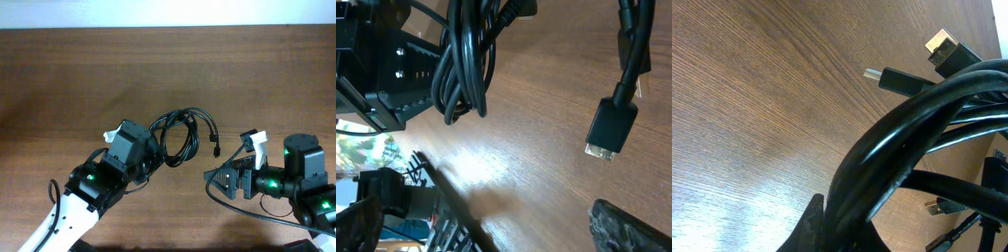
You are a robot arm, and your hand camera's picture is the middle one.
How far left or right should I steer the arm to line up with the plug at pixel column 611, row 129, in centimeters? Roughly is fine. 5 cm right
